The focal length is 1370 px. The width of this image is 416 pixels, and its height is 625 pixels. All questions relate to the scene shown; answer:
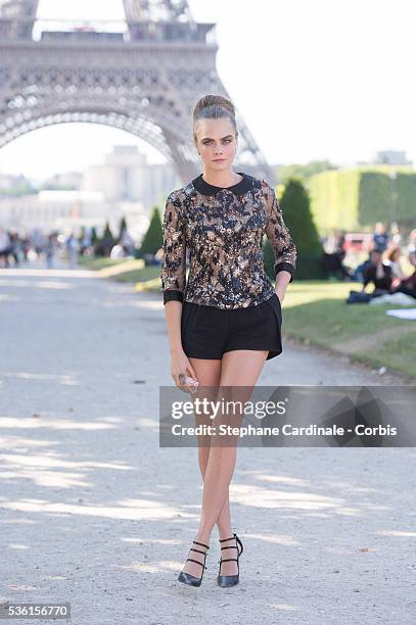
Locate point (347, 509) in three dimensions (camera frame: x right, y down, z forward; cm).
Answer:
(59, 84, 584)

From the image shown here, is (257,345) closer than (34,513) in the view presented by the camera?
Yes

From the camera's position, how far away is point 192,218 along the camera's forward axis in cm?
446

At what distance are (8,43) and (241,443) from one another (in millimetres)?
45782

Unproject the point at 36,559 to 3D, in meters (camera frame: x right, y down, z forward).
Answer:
(-0.61, 0.88, 4.88)

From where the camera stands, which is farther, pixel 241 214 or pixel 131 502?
pixel 131 502

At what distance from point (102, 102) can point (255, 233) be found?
49813 millimetres

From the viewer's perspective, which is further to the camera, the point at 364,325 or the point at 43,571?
the point at 364,325

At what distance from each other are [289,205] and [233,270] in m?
21.2

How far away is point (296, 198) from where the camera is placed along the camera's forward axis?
2553 cm

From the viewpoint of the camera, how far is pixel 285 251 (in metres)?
4.70

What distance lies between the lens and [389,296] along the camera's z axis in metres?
16.7

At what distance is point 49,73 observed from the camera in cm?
5309

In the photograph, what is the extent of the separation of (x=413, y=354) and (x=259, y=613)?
7.50 m

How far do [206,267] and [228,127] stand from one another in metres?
0.46

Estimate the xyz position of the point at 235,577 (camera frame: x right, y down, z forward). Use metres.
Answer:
(0.09, 0.88, 4.56)

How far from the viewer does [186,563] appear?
4.50 metres

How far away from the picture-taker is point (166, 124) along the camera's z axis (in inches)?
2029

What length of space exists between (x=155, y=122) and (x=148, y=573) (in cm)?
4781

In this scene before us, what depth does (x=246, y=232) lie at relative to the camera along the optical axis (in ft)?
14.6

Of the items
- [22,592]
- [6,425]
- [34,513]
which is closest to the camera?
[22,592]

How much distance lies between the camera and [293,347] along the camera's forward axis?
14.1m

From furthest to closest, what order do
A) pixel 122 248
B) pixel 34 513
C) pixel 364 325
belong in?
pixel 122 248 → pixel 364 325 → pixel 34 513
